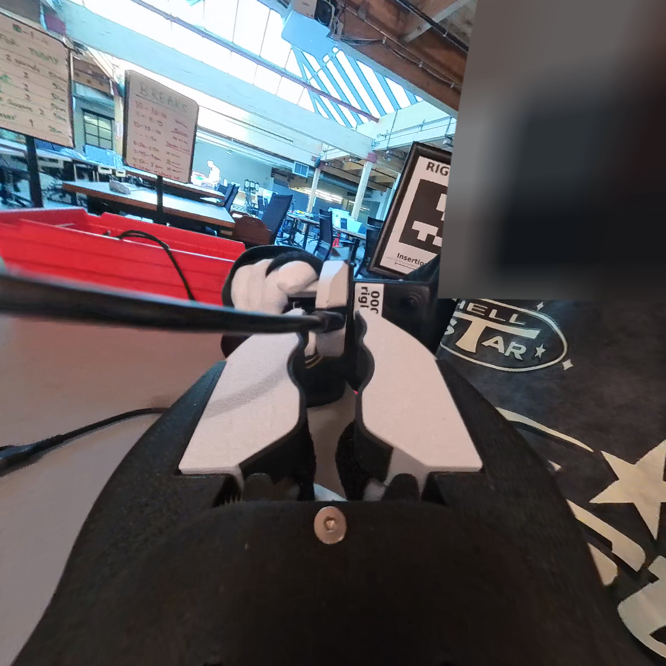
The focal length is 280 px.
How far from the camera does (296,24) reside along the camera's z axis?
2845 millimetres

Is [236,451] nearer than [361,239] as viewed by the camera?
Yes

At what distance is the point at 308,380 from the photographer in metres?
0.329

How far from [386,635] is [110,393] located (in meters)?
0.299

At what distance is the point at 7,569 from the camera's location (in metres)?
0.133

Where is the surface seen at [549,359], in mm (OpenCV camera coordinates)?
(172, 21, 221)

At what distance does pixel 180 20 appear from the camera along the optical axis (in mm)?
4333

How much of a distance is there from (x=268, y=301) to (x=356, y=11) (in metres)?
4.925

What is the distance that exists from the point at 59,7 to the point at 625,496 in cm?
743.9

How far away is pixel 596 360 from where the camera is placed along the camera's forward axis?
0.640 ft

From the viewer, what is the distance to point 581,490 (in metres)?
0.188

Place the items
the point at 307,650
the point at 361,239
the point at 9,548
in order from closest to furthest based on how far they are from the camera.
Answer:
the point at 307,650
the point at 9,548
the point at 361,239

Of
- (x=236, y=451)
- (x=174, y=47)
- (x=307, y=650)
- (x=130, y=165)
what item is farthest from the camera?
(x=174, y=47)

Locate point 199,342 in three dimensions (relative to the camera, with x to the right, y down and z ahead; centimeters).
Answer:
(-17.8, 1.3, 37.4)

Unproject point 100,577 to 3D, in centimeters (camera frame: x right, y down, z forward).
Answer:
(-3.9, 4.1, 4.7)

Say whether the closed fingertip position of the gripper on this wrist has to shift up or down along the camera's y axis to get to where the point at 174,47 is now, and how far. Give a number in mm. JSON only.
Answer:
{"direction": "up", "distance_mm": 4746}

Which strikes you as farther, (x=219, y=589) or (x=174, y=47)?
(x=174, y=47)

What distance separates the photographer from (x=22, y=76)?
92.1cm

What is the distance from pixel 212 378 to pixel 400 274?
2.046 feet

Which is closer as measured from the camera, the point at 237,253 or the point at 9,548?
the point at 9,548

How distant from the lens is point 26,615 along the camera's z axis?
0.122m

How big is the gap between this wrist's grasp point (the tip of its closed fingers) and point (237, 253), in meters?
0.500

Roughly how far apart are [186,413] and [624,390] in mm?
254

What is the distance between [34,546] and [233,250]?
1.680ft

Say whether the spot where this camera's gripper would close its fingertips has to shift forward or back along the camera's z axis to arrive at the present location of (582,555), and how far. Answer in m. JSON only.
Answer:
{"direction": "back", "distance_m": 0.095}

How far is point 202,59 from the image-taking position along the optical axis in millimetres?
4852

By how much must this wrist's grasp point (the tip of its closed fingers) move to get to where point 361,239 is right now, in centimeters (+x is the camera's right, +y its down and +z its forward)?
(41.7, -135.4, 391.8)
